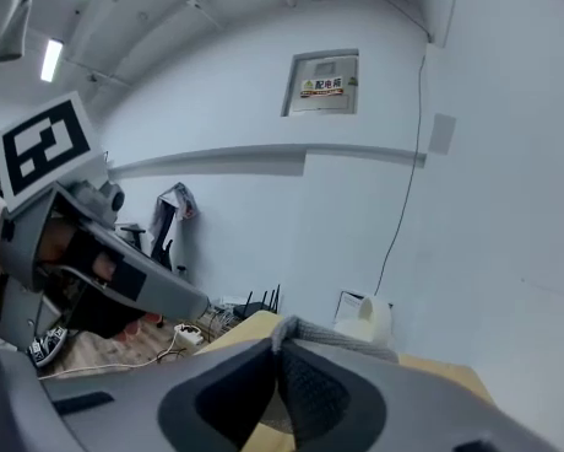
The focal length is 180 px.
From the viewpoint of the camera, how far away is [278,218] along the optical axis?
4.024 feet

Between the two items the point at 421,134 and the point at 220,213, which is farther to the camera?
the point at 220,213

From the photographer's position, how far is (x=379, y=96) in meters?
0.88

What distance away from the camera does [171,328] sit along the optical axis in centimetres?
118.7

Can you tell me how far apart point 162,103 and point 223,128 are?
1216 mm

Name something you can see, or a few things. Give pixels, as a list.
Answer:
- table [440,372]
- cloth [330,335]

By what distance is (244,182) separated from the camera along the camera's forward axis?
53.25 inches

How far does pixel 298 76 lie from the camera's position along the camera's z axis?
112.5 centimetres

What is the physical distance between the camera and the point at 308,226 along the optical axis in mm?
1054

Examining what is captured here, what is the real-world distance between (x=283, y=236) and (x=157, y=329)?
47.94 inches

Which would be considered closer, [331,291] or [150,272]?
[150,272]

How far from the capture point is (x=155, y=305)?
0.10m

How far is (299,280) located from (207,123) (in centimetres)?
140.0

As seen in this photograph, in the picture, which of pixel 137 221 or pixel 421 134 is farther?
pixel 137 221

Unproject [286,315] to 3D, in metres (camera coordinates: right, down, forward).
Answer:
(0.029, 0.559, 1.080)

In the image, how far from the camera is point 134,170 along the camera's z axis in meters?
2.11

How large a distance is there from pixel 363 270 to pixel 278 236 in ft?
1.87

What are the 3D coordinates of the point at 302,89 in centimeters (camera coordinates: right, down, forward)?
(13.7, -91.6, 110.8)
